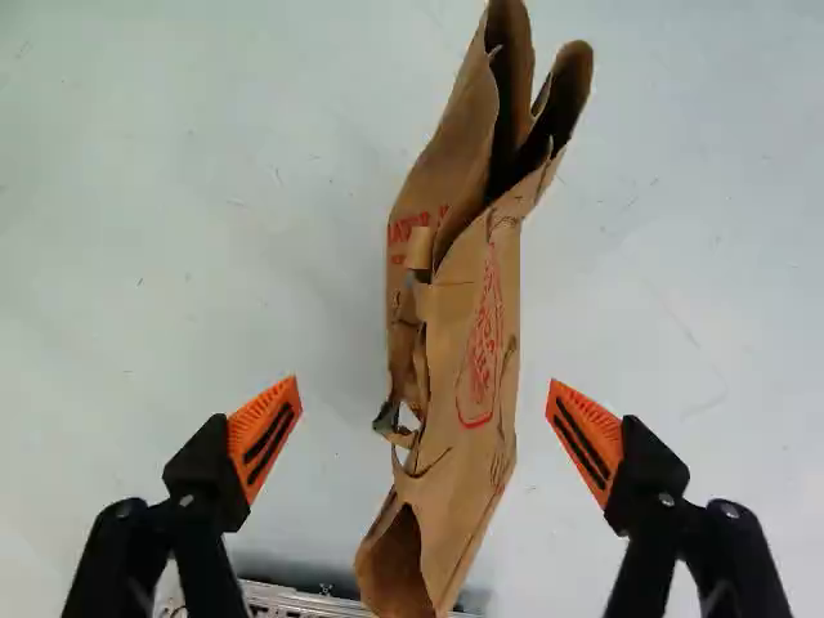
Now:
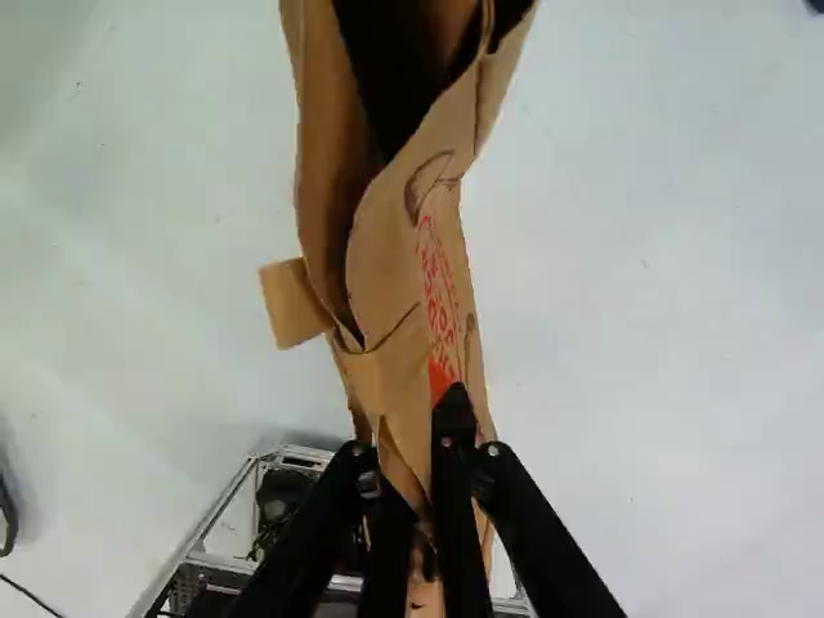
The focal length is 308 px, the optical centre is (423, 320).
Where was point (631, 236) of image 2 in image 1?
[673, 306]
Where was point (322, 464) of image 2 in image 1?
[268, 611]
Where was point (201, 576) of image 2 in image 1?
out of view
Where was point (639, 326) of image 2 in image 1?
[684, 416]
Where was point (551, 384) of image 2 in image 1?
[576, 490]
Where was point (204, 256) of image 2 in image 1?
[117, 330]
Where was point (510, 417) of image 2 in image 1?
[523, 534]
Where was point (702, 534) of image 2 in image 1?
out of view
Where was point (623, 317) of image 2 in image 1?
[665, 405]
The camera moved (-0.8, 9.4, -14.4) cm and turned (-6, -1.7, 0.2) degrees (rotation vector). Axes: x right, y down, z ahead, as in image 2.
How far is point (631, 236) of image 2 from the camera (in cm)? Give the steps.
Match in image 1: (673, 306)
Lens distortion: small
With the camera's turn undone = (673, 306) rotated by (6, 1.7, -0.2) degrees = (691, 272)
Parallax in x = 691 - 631 = 60 px
Pixels from centre = 691 - 423 = 268 px
Depth = (focal length * move right - pixels from centre * move ahead) / parallax = (308 * (-0.8) - 268 * (-14.4)) / 60 = (-246.4 - (-3859.2)) / 60 = 3612.8 / 60 = 60.2 cm
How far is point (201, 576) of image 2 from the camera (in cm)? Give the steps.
Match in image 1: out of view, so can't triangulate
Depth by eye ≈ 40.8 cm
